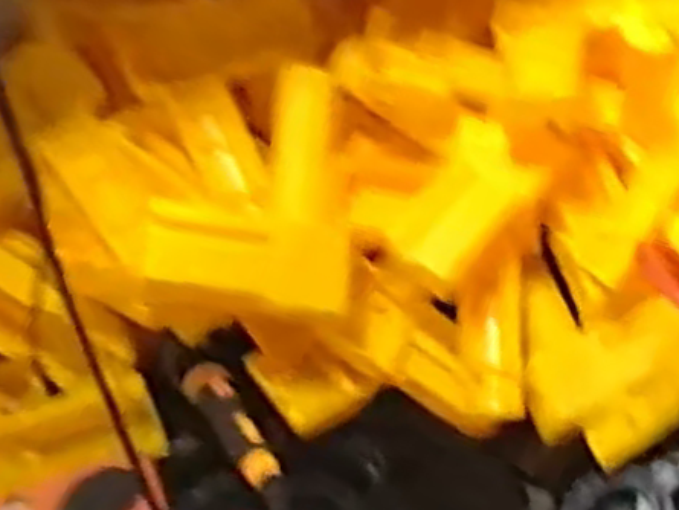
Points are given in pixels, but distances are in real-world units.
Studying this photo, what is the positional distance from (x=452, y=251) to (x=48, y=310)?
0.202 m

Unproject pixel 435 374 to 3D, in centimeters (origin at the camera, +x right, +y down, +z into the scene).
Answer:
(5.4, 6.6, 60.7)

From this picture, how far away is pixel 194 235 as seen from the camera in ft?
1.843

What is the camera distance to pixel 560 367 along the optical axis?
60.3cm

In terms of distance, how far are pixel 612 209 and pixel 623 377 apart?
0.094 metres

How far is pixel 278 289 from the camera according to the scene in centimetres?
57.4

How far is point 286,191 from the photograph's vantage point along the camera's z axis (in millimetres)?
616

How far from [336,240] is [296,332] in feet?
0.203

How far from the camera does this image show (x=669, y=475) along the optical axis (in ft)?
1.857

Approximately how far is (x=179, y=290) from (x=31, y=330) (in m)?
0.077

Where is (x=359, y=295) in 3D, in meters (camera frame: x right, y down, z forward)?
(0.013, 0.023, 0.624)

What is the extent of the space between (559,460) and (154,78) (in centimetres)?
30.7

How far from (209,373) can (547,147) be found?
217 millimetres

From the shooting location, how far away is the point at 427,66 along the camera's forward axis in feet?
1.982

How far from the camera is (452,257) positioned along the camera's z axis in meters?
0.575

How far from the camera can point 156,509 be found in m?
0.567

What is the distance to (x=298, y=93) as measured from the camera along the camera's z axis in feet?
2.039

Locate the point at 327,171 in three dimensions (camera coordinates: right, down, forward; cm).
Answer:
(-0.5, -4.6, 61.5)
